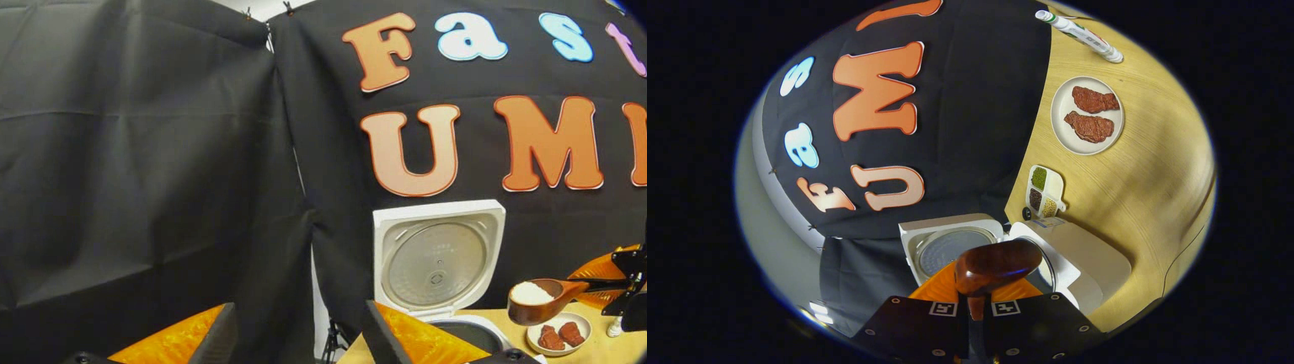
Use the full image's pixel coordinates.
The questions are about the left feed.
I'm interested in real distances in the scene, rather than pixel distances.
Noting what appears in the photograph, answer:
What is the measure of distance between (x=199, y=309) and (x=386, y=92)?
0.962 metres

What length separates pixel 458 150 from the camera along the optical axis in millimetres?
758

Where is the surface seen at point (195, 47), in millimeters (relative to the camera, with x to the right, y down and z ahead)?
(-410, -523, 719)

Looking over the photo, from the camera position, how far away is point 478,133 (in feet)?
2.354

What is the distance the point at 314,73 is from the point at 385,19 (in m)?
0.394

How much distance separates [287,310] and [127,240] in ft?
2.340

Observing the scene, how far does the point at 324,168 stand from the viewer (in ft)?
3.436

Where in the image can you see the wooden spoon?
(559, 293)

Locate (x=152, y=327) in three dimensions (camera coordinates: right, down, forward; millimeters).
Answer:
(-400, 392, 457)

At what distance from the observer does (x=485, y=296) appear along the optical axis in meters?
0.714

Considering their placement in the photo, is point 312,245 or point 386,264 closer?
point 386,264

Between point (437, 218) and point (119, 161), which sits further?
point (119, 161)

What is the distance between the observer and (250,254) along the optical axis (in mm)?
791

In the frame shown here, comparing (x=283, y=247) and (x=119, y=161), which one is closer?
(x=119, y=161)

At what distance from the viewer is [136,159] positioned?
20.06 inches

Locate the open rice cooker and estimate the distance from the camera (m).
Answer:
(437, 271), 0.433 m

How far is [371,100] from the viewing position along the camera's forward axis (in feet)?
2.993

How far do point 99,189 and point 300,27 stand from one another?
1.099 m

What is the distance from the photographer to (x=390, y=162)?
897 millimetres
